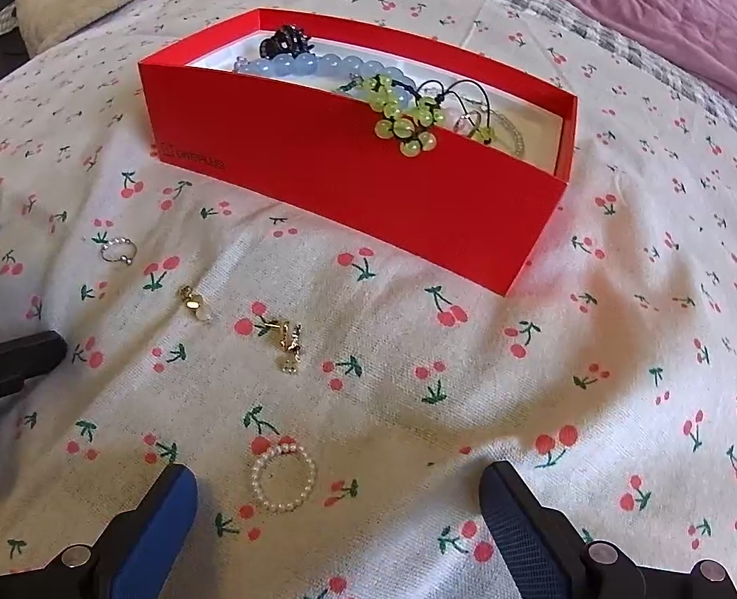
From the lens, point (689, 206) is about 0.215 metres away.
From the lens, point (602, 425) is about 0.115 metres away.
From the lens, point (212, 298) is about 0.144 metres away.
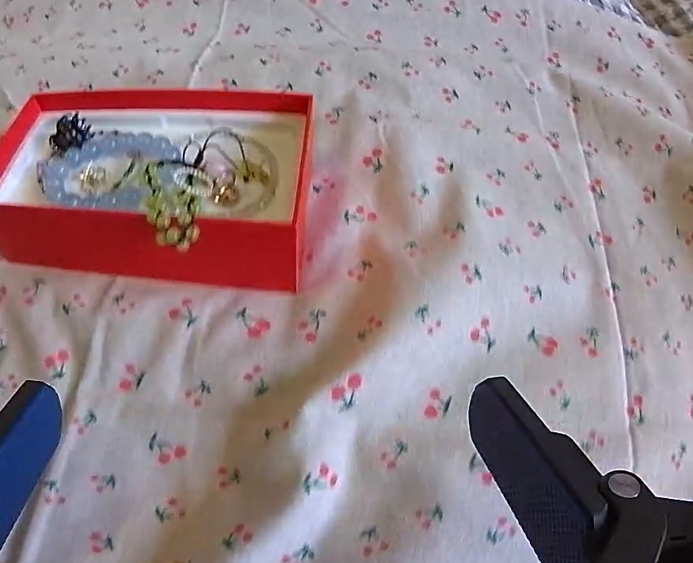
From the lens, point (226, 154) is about 0.250 metres away.
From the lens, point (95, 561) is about 0.169 metres away.
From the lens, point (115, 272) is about 0.239 metres away.
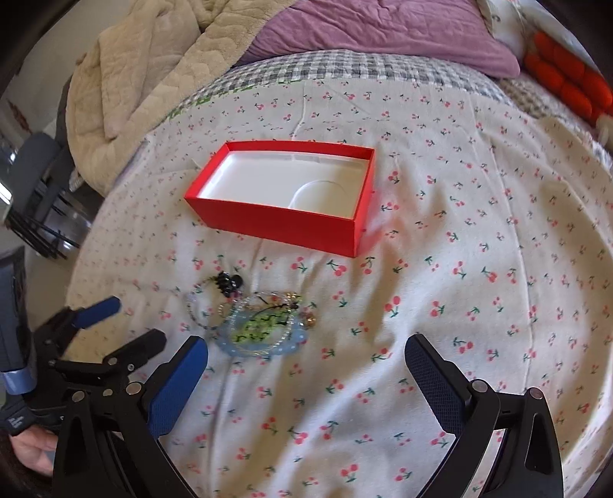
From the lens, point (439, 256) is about 0.181 metres away.
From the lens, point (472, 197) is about 0.212 metres away.
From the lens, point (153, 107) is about 0.406 metres away.
